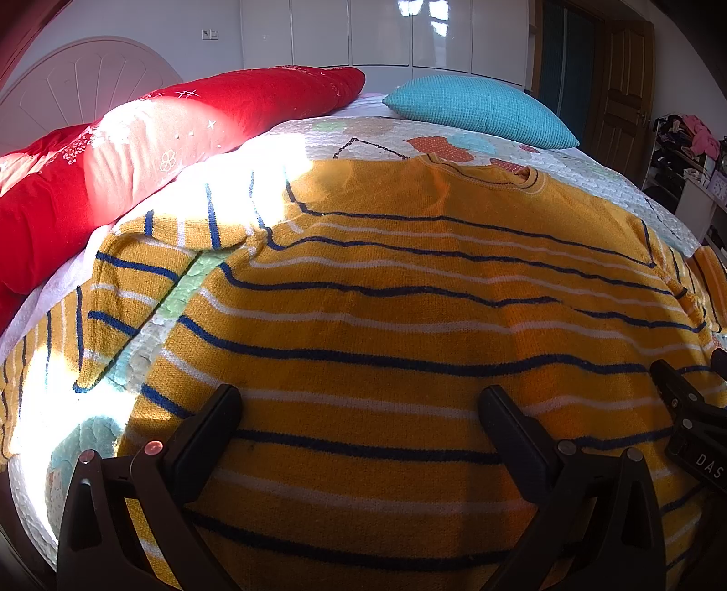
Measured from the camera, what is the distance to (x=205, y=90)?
1.027 ft

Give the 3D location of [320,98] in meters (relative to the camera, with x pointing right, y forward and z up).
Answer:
(-0.112, 0.602, 0.520)

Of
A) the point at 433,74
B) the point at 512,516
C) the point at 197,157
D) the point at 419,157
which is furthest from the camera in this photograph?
the point at 433,74

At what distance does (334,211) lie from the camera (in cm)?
20.6

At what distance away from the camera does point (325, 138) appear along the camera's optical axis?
40.1 centimetres

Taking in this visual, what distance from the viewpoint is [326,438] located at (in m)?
0.087

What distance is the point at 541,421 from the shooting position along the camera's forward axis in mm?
83

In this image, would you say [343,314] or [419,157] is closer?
[343,314]

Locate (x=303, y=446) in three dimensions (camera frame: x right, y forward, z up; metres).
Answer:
(-0.021, 0.085, -0.052)

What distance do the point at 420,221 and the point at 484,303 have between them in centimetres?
8.7

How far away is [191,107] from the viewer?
29.5 cm

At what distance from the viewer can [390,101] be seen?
0.451 metres

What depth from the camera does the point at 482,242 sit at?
0.576 ft

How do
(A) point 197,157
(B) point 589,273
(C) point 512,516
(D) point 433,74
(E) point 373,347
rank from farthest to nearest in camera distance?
(D) point 433,74, (A) point 197,157, (B) point 589,273, (E) point 373,347, (C) point 512,516

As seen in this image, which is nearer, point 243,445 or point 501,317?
point 243,445

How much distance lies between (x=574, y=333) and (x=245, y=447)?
0.155 metres

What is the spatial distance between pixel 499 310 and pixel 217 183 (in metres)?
0.200

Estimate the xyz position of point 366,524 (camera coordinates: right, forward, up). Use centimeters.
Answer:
(0.1, 6.6, -7.1)

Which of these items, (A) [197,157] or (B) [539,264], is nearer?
(B) [539,264]

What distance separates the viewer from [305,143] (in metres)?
0.386

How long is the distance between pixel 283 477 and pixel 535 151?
22.32 inches

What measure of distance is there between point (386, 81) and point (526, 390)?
214.2 cm

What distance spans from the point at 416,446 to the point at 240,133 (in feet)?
1.771
